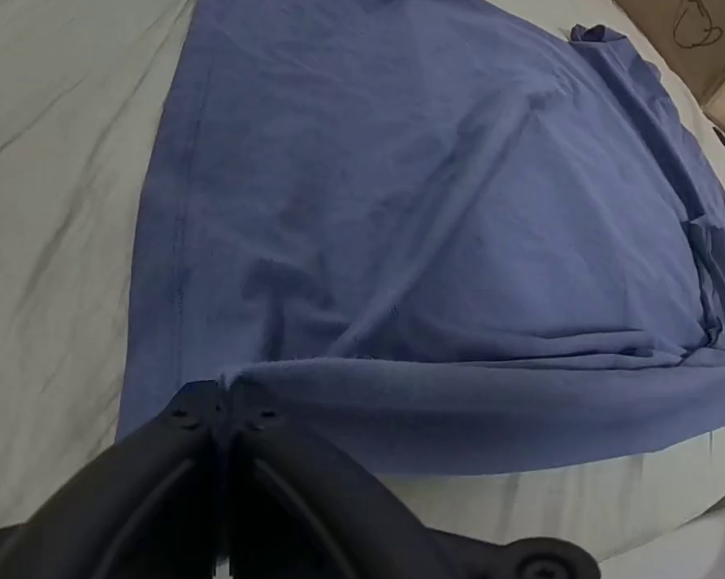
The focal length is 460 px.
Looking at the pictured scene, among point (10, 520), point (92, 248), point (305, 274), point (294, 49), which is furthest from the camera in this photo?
point (294, 49)

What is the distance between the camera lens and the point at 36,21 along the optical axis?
0.613 feet

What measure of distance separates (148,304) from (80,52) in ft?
0.506

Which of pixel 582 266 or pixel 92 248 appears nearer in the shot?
pixel 92 248

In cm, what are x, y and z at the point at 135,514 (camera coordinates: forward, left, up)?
(6.2, 3.2, -3.7)

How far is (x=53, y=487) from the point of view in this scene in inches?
4.84

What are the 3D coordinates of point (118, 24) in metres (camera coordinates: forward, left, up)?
(0.212, 0.139, 0.156)

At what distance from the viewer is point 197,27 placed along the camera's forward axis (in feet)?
0.778

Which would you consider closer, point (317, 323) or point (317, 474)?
point (317, 474)

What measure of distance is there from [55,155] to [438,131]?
8.70 inches

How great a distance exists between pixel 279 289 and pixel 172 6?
0.672 feet

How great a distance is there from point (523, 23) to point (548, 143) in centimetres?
19.5

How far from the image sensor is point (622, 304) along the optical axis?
0.287 meters

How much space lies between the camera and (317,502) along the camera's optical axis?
72 millimetres

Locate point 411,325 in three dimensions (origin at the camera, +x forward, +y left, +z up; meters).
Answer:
(0.207, -0.022, -0.016)

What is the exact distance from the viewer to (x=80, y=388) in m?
0.140

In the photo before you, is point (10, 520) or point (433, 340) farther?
point (433, 340)

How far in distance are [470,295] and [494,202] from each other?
6.9 cm

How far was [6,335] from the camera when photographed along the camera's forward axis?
131mm

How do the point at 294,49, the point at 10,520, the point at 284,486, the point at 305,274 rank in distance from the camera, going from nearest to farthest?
the point at 284,486, the point at 10,520, the point at 305,274, the point at 294,49

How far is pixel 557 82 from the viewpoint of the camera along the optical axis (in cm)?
39.4

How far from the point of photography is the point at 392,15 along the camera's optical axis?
32.7 cm

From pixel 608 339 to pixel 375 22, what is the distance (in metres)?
0.273
